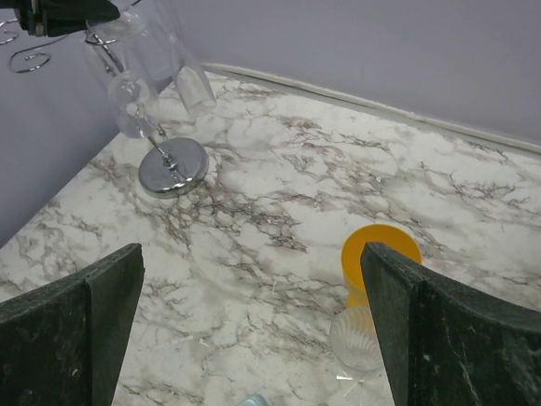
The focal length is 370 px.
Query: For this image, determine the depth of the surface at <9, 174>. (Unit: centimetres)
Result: 73.0 centimetres
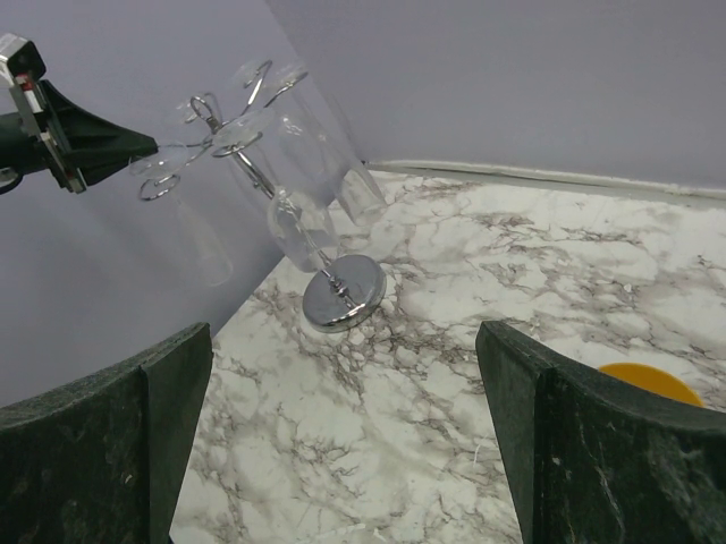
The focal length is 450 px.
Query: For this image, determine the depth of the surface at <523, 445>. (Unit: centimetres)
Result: 10.9 centimetres
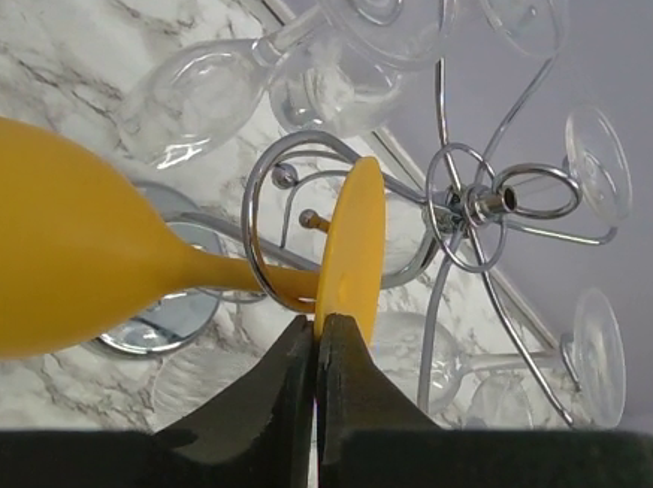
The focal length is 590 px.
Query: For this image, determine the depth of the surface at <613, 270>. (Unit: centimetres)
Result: 76.4 centimetres
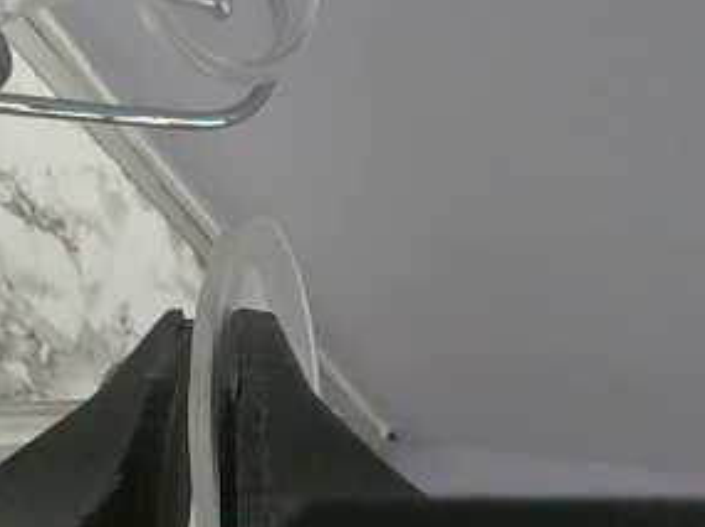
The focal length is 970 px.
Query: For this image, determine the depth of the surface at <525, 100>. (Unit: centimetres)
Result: 58.3 centimetres
